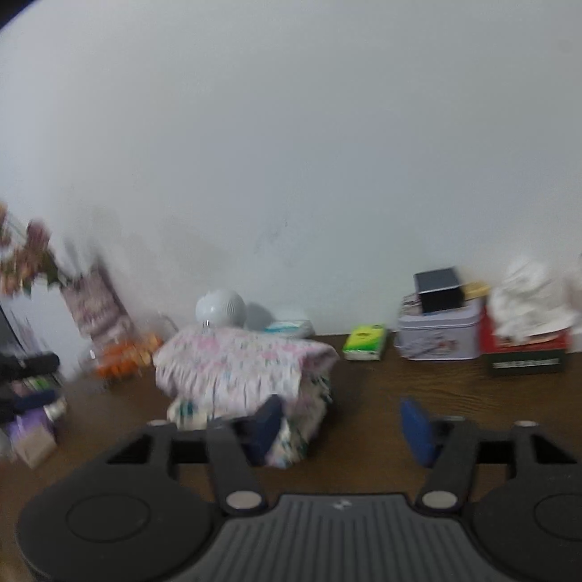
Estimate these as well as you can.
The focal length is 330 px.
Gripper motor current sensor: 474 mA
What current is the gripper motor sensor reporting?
The gripper motor current sensor reports 474 mA.
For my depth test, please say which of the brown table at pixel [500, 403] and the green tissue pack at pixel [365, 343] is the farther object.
the green tissue pack
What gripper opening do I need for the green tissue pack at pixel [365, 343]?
around 5.3 cm
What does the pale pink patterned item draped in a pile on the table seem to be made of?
Soft fabric
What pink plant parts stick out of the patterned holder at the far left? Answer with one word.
Flowers
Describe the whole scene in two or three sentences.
A dark brown tabletop stands against a plain pale wall, with various household items lined up along it, including folded cloth, boxes and a flower arrangement. Black gripper parts with blue tips fill the bottom of the view. The picture is slightly blurry and dimly lit.
